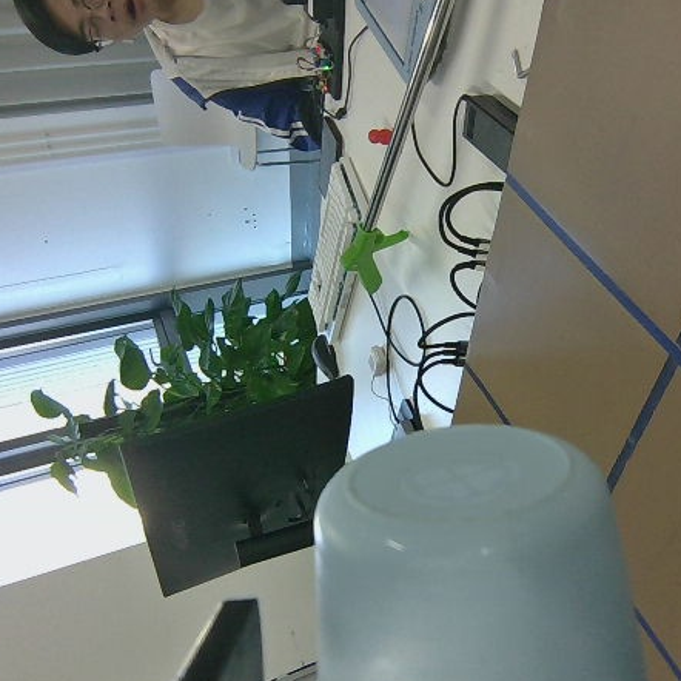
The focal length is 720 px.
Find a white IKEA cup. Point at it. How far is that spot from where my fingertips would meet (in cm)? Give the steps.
Where the fingertips would meet: pixel (474, 612), depth ≈ 16.0 cm
White IKEA cup: pixel (475, 600), depth ≈ 11.5 cm
Ahead = object depth − fingertip depth = 11.5 − 16.0 = -4.5 cm
Right of the fingertips ≈ -0.3 cm
Down from the fingertips ≈ -1.8 cm
Straight-line distance = √(ahead² + right² + down²) = √((-4.5)² + (-0.3)² + (-1.8)²) = 4.9 cm
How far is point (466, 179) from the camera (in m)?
0.850
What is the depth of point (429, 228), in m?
0.980
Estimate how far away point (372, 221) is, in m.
0.985
